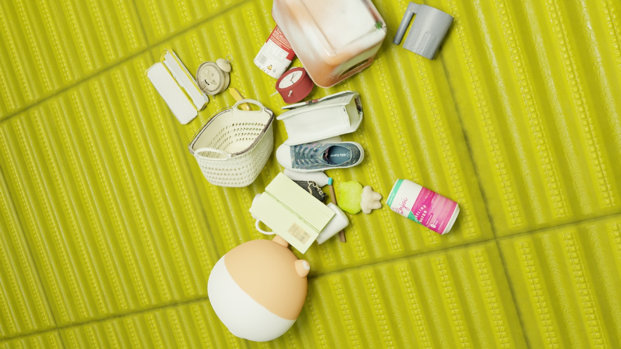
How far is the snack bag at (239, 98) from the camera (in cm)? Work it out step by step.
Endpoints: (229, 87), (248, 110)
True size ≈ 8.5 cm
Apparent size = √((248 − 229)² + (110 − 87)²) = 30 px
Focal length ≈ 450 px
Depth = focal length × true size / apparent size = 450 × 8.5 / 30 = 127.5 cm
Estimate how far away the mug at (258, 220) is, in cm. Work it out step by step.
Endpoints: (256, 193), (270, 235)
True size ≈ 12.5 cm
Apparent size = √((270 − 256)² + (235 − 193)²) = 44 px
Depth = focal length × true size / apparent size = 450 × 12.5 / 44 = 127.8 cm
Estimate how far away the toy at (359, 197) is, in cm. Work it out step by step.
Endpoints: (337, 197), (381, 197)
True size ≈ 11.8 cm
Apparent size = 381 − 337 = 44 px
Depth = focal length × true size / apparent size = 450 × 11.8 / 44 = 120.7 cm
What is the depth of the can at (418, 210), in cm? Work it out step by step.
Endpoints: (391, 190), (455, 221)
True size ≈ 17.7 cm
Apparent size = √((455 − 391)² + (221 − 190)²) = 71 px
Depth = focal length × true size / apparent size = 450 × 17.7 / 71 = 112.2 cm
